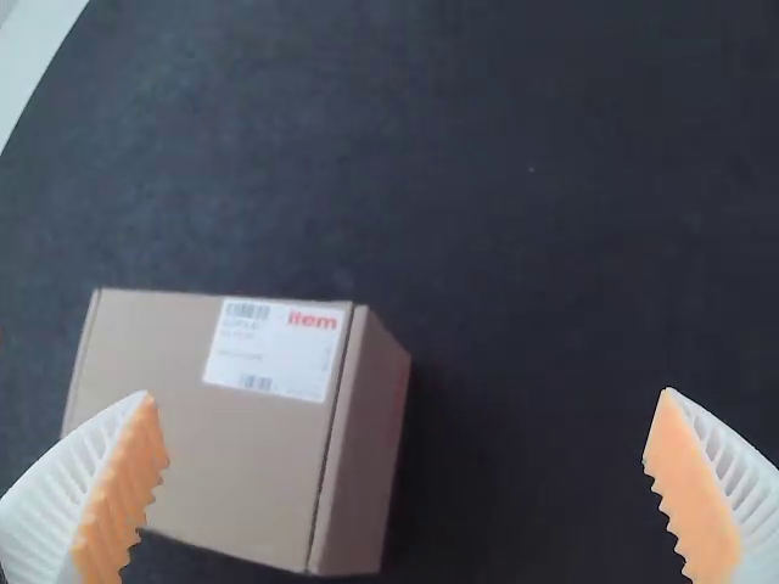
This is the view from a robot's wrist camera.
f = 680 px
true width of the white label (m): 0.045
